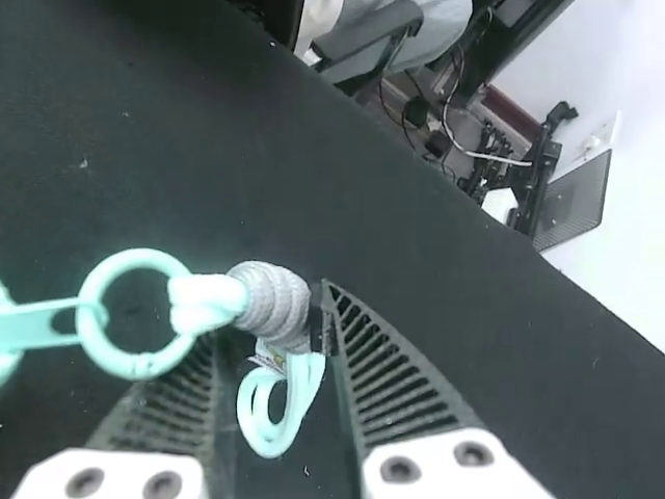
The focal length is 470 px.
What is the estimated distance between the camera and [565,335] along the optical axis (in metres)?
0.375

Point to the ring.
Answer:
(130,323)

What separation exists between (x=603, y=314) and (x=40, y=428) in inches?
16.16

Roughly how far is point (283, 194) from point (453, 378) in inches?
6.68

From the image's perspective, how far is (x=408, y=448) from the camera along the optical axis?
3.08 inches

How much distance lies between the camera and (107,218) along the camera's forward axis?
10.53 inches

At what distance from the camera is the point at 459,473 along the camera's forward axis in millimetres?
73

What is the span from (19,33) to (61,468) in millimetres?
304

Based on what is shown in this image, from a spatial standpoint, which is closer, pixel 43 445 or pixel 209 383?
pixel 209 383

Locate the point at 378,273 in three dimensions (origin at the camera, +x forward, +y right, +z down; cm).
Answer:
(32.6, 3.6, 2.2)

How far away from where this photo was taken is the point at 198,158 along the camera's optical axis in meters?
0.303

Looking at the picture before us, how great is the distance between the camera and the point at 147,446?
3.13 inches

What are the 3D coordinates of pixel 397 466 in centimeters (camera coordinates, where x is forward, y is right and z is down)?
(7.8, 1.2, 3.7)

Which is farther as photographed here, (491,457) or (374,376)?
(374,376)

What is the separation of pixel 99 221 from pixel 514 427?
0.978 feet

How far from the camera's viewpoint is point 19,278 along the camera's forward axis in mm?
240

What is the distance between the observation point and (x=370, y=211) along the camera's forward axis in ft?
1.120
